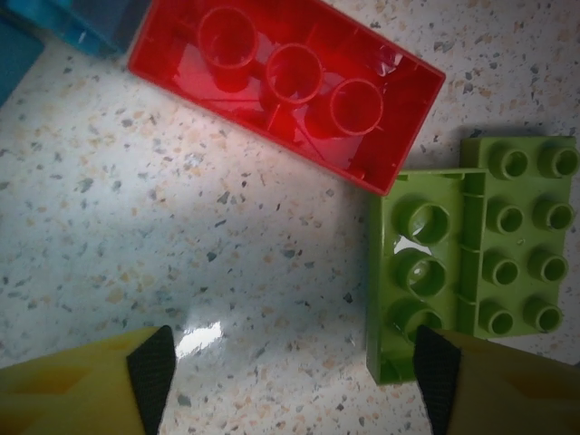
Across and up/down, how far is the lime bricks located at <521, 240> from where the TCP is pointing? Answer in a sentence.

You point straight at the lime bricks located at <521, 240> after moving 7.0 cm right and 1.7 cm up.

